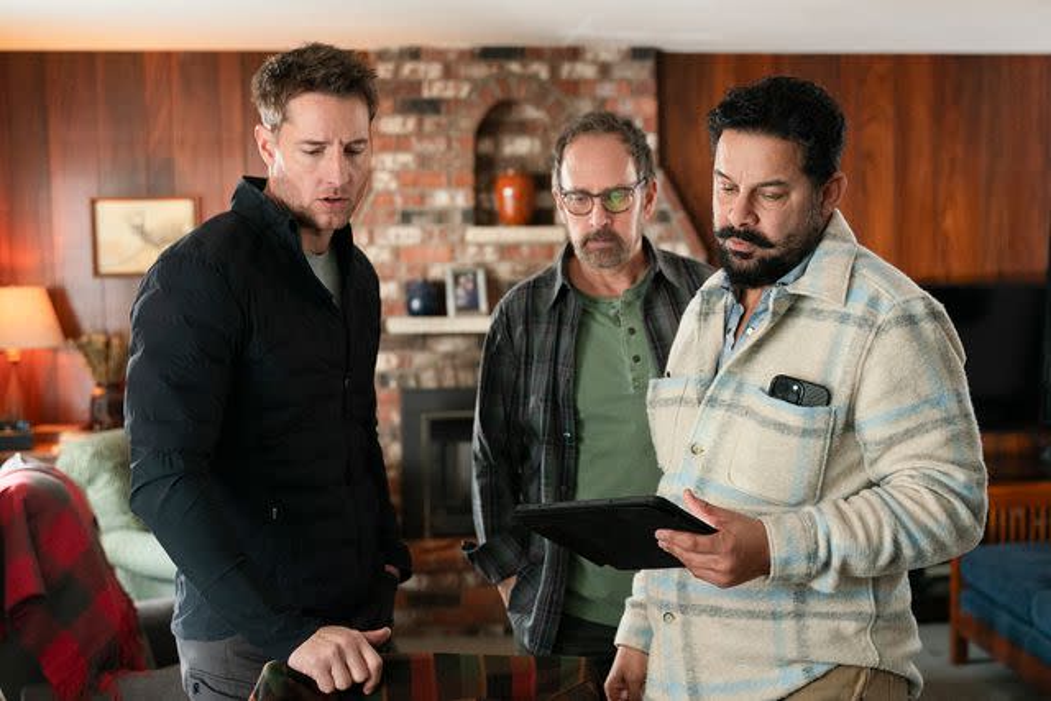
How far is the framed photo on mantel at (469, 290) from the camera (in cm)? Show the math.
Opposite edges: (466, 265), (466, 315)
Real span ≈ 24.1 cm
Span in pixels = 315 - 265 = 50 px
Focal length ≈ 1120 px
Distance = focal length × real span / span in pixels = 1120 × 24.1 / 50 = 539.8 cm
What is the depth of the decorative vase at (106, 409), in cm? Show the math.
Opposite edges: (107, 383), (107, 429)
Real span ≈ 21.5 cm
Span in pixels = 429 - 383 = 46 px
Distance = focal length × real span / span in pixels = 1120 × 21.5 / 46 = 523.5 cm
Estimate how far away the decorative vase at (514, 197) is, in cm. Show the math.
Opposite edges: (514, 168), (514, 226)
Real span ≈ 27.9 cm
Span in pixels = 226 - 168 = 58 px
Distance = focal length × real span / span in pixels = 1120 × 27.9 / 58 = 538.8 cm
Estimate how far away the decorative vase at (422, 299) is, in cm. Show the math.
Opposite edges: (404, 297), (446, 297)
Real span ≈ 19.6 cm
Span in pixels = 446 - 404 = 42 px
Distance = focal length × real span / span in pixels = 1120 × 19.6 / 42 = 522.7 cm
